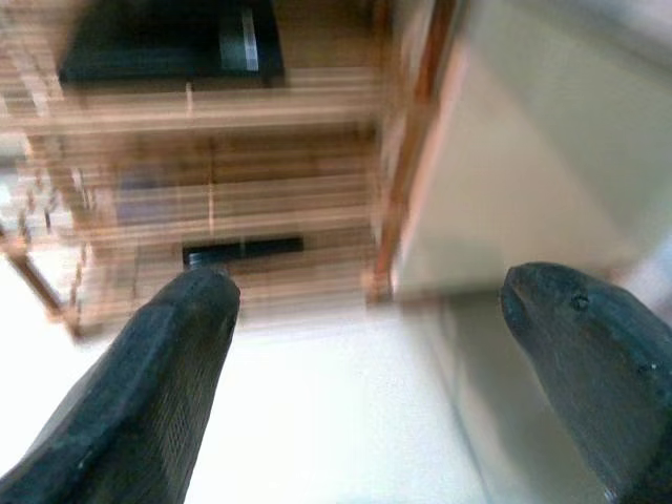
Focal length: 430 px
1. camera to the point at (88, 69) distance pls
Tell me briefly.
About 479 millimeters.
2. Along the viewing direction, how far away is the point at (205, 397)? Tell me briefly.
Somewhere near 84 millimeters.
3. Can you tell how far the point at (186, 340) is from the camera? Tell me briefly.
Its depth is about 71 millimeters.
